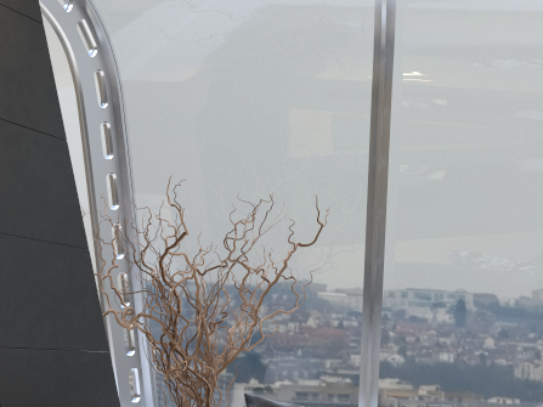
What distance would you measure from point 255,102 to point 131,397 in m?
1.95

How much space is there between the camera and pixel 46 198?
445cm

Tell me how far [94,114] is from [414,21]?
1894mm

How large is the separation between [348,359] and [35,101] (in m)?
2.85

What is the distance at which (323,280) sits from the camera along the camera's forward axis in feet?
21.1

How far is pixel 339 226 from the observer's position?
6.36 metres

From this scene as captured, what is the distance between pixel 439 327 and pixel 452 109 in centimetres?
129

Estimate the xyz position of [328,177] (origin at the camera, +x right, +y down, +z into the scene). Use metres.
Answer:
(0.34, -0.15, 6.33)

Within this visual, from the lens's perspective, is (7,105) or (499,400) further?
(499,400)

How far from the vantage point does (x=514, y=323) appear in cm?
630

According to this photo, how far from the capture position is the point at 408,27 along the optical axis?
600 cm

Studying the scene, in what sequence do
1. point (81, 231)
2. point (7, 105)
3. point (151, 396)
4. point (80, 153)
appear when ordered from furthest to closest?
point (151, 396) → point (80, 153) → point (81, 231) → point (7, 105)

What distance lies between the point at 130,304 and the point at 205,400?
4.00 ft

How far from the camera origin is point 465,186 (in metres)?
6.22

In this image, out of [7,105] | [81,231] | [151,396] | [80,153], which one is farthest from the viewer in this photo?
[151,396]

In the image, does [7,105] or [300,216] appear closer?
[7,105]

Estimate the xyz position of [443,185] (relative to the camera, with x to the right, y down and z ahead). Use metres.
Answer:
(1.00, -0.11, 6.24)

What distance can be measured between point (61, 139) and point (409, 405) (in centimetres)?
297

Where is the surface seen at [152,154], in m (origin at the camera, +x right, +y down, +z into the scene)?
(-0.70, -0.29, 6.46)

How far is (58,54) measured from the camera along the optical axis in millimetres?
6026

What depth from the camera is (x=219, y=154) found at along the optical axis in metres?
6.40

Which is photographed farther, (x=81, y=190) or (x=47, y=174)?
(x=81, y=190)

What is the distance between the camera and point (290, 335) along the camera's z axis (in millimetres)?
6504
